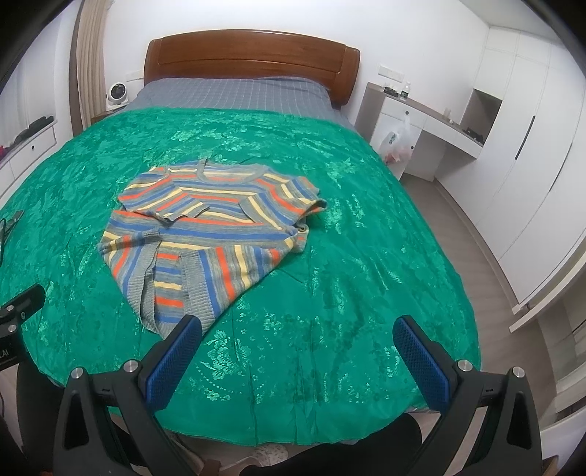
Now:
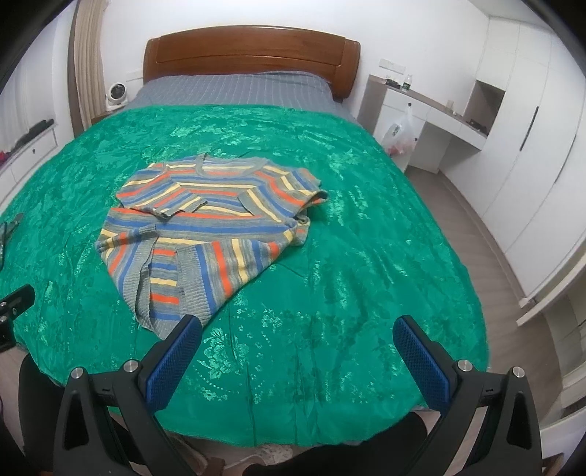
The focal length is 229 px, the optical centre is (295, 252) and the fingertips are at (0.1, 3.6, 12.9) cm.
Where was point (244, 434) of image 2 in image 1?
[246, 433]
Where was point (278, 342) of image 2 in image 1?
[279, 345]
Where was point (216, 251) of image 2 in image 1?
[219, 256]
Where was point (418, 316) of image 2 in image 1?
[415, 318]
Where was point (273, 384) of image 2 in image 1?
[275, 385]
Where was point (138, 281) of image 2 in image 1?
[143, 284]
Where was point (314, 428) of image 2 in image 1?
[313, 428]
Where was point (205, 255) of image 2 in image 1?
[208, 260]
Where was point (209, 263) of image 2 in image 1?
[213, 268]
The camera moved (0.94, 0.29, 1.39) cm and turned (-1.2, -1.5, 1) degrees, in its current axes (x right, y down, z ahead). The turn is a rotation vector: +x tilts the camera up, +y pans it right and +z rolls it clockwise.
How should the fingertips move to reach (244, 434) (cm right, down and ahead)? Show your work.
Match in image 1: (246, 433)
Lens distortion: too large to triangulate
Depth by eye ≈ 18.6 cm
Right of the camera ≈ -5.6 cm
Down from the camera ≈ 19.8 cm
Offset = (right, down, depth) - fingertips = (-5.6, 19.8, 18.6) - (0.1, 3.6, 12.9) = (-5.7, 16.2, 5.7) cm
Between the fingers? no
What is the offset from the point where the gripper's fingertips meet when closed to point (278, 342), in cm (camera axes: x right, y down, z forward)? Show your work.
Match in image 1: (279, 345)
Lens distortion: small
Corrected for the turn = (279, 345) rotated by (1.2, 1.5, -1) degrees = (287, 340)
Parallax in x = 287 - 278 = 9 px, too small to triangulate
Depth by eye ≈ 26.1 cm
Right of the camera ≈ -2.0 cm
Down from the camera ≈ 10.9 cm
Offset = (right, down, depth) - fingertips = (-2.0, 10.9, 26.1) - (0.1, 3.6, 12.9) = (-2.1, 7.3, 13.2) cm
Between the fingers? no
